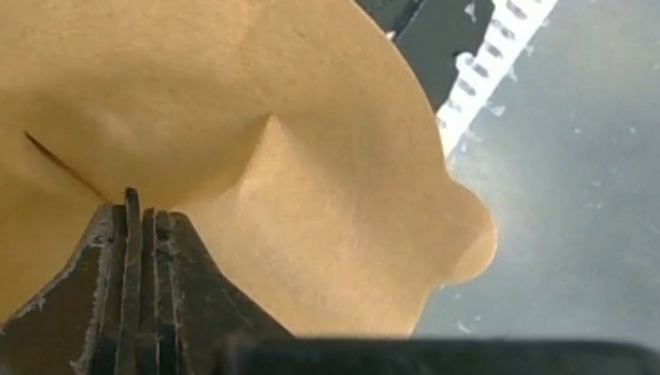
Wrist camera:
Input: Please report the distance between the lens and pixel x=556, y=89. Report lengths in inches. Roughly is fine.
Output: Its depth is about 17 in.
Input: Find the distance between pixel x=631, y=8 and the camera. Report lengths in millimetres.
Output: 445 mm, roughly.
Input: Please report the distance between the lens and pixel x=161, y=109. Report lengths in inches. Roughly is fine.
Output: The camera is 5 in from pixel x=161, y=109.
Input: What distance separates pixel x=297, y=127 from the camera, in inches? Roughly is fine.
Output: Estimated at 6 in.
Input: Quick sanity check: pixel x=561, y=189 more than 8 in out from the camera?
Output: yes
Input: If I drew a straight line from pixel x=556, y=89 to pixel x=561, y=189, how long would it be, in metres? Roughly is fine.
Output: About 0.06 m apart.
